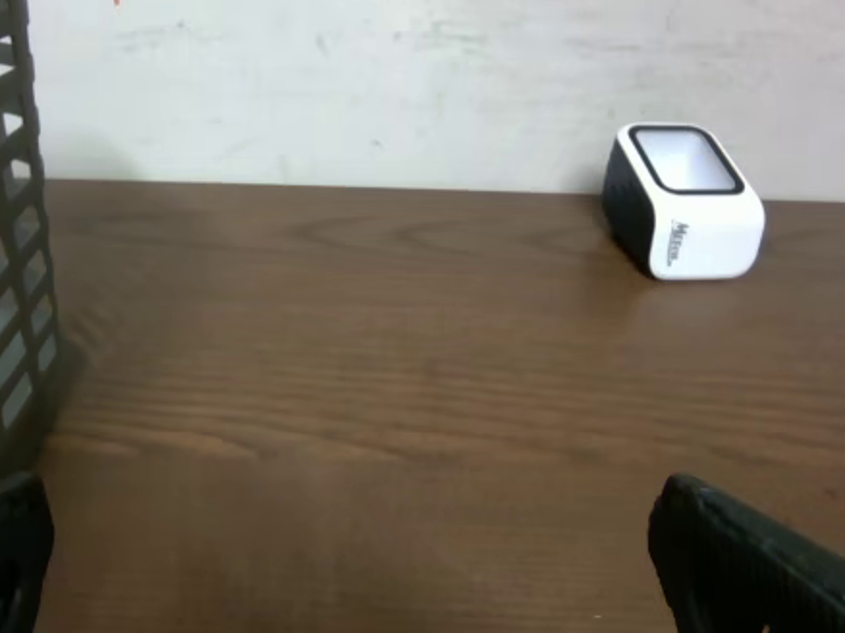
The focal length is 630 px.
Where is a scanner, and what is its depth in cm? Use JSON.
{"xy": [685, 203], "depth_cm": 45.8}
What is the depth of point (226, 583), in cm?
26.1
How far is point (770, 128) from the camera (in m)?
0.591
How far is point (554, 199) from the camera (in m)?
0.606
